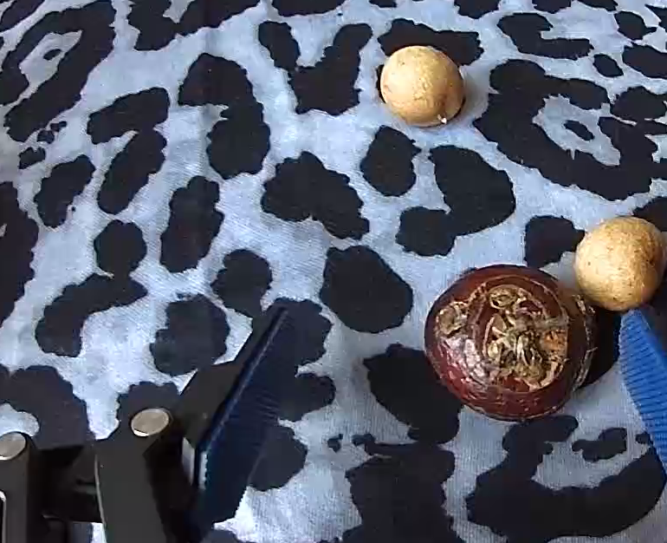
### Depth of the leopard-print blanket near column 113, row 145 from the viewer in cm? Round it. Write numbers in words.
Eighteen centimetres

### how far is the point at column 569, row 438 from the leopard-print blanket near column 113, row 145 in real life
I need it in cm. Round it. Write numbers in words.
Eighteen centimetres

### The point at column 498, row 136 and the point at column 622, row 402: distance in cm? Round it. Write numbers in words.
Ten centimetres

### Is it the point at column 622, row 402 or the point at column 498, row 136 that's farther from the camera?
The point at column 498, row 136

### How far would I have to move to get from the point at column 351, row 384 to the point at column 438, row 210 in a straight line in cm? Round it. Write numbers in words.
Six centimetres

